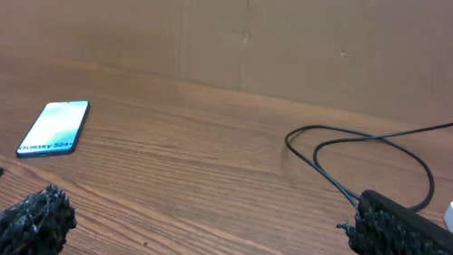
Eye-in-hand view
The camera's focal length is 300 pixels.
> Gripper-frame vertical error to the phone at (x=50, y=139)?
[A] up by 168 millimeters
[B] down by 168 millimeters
[B]
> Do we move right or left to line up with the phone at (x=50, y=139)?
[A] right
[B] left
[B]
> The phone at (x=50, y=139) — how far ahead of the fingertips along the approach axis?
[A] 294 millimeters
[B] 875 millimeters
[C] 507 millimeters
[A]
